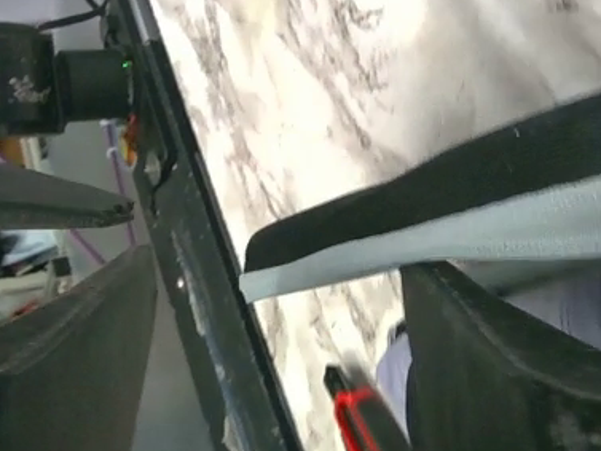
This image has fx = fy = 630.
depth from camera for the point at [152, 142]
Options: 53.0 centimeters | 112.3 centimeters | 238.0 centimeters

53.0 centimeters

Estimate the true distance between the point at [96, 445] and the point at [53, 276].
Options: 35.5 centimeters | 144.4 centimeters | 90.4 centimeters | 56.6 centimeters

90.4 centimeters

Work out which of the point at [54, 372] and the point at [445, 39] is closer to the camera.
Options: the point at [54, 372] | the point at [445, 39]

the point at [54, 372]

